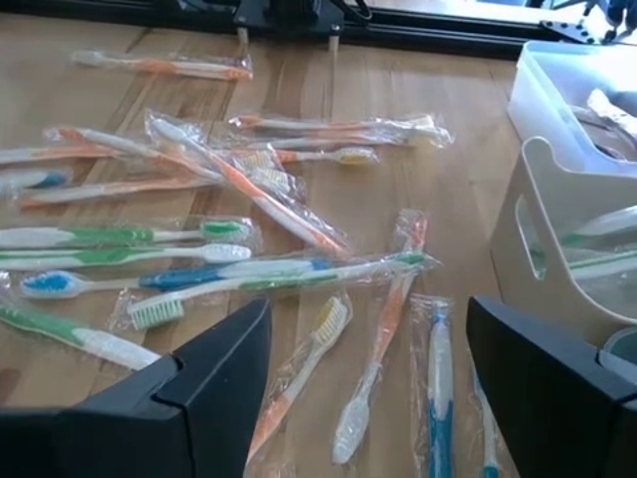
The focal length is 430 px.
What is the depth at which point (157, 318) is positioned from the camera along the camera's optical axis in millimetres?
253

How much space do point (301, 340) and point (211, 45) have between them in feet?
1.266

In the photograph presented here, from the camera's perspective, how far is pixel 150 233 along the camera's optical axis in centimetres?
30.0

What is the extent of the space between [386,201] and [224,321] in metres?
0.264

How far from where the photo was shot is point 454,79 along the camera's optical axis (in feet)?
1.568

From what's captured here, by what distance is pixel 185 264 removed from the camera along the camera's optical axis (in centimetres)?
28.4

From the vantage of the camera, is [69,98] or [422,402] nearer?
[422,402]

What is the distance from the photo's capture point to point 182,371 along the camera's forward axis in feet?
0.223

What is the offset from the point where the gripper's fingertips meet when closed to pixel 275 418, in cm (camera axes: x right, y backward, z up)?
(-3.7, -11.4, -7.4)

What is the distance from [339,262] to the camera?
0.947 ft

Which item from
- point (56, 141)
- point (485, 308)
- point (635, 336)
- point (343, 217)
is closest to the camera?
point (485, 308)

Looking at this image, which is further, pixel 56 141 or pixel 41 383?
pixel 56 141

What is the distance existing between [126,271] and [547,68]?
41.1 cm

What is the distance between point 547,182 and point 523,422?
0.255 m

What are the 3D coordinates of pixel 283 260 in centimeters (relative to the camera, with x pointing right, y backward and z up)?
(-2.2, -28.1, -1.4)

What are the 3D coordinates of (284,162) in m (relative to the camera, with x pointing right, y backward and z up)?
(-0.027, -0.358, 0.063)

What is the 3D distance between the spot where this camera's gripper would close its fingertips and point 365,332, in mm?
156

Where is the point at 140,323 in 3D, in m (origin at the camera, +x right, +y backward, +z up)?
(-0.103, -0.252, -0.049)

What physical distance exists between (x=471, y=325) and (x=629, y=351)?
0.440 ft

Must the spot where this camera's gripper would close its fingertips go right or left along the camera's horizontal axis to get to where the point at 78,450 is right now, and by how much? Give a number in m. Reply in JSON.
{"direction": "left", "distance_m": 0.036}

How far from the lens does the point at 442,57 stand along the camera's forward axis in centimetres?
51.0

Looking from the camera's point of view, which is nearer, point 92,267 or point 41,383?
point 41,383

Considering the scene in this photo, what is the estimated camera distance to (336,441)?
211 mm

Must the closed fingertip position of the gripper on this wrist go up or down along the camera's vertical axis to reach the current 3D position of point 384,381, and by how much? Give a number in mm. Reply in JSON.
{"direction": "down", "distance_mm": 61}

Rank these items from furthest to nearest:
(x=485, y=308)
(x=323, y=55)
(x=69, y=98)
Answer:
1. (x=323, y=55)
2. (x=69, y=98)
3. (x=485, y=308)

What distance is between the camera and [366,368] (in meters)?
0.244

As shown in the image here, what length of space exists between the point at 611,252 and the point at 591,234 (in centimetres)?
4.7
